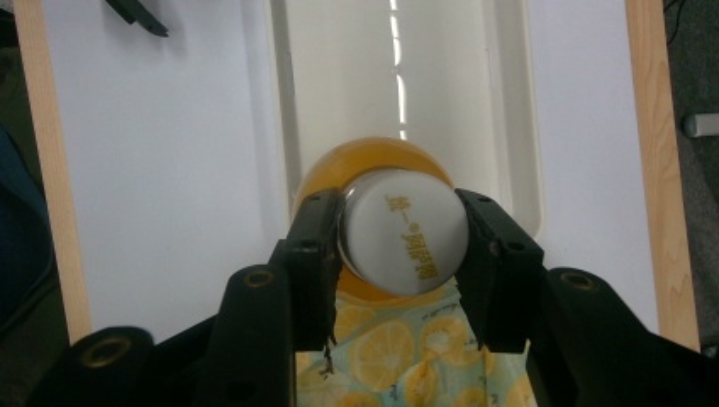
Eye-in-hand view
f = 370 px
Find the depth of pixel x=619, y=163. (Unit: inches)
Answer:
14.0 in
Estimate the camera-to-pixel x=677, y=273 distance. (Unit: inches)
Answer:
15.8 in
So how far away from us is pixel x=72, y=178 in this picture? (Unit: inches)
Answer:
10.3 in
